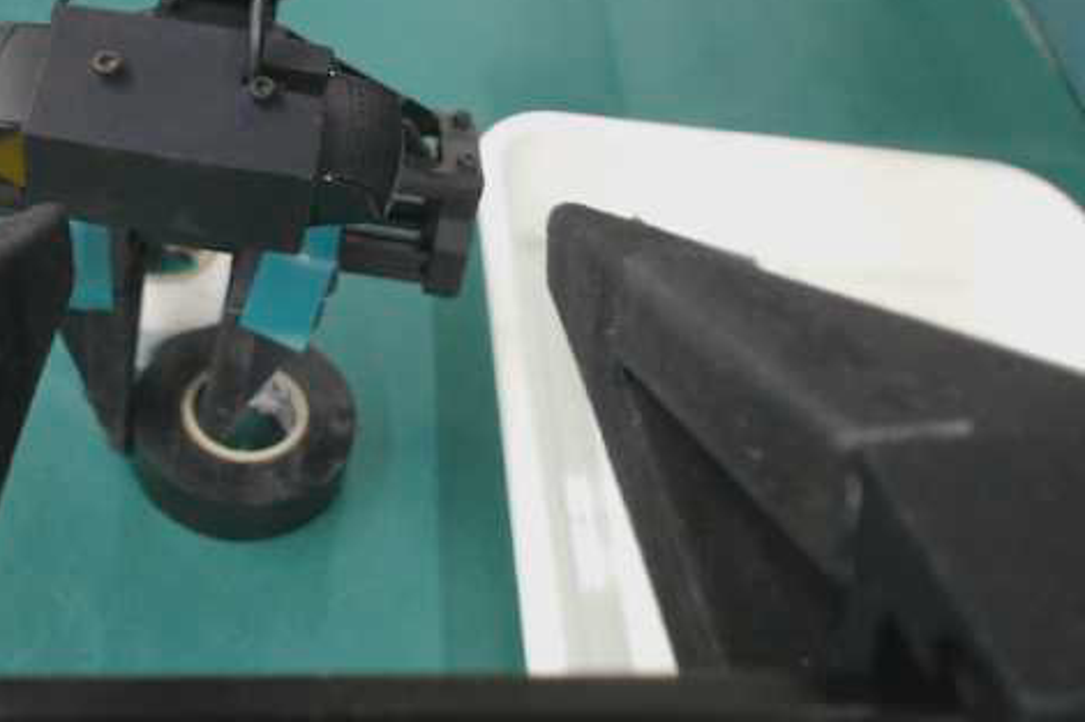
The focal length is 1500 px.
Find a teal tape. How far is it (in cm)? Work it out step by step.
Location: (292, 282)
Endpoints: (259, 266), (326, 292)
Apparent size = √((326 − 259)² + (292 − 266)²) = 72 px
Physical size ≈ 1.6 cm
Distance from the camera = focal length × physical size ÷ apparent size = 1500 × 1.6 ÷ 72 = 33.3 cm
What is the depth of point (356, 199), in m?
0.309
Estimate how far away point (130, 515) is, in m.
0.406
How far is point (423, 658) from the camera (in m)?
0.387
